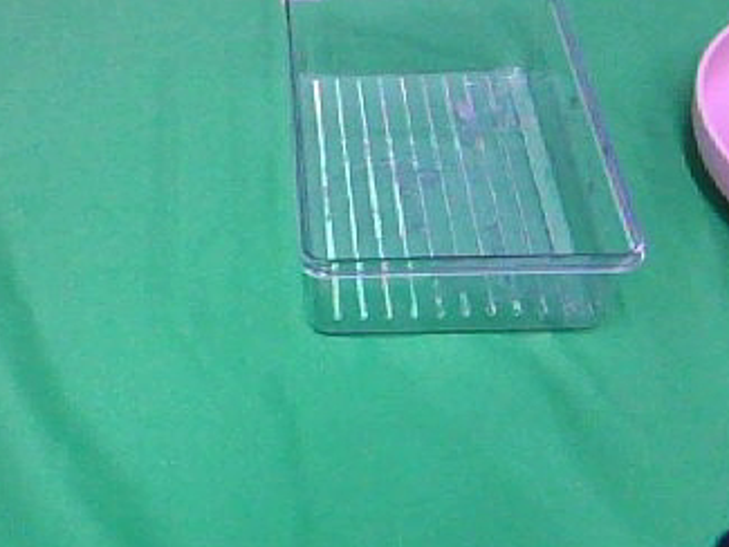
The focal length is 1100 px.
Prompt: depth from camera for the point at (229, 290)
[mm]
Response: about 475 mm

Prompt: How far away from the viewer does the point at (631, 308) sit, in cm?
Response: about 48.6 cm

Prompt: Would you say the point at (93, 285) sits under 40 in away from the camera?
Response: yes

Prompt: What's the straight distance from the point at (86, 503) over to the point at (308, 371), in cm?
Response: about 10.5 cm

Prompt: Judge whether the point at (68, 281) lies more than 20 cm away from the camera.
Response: yes

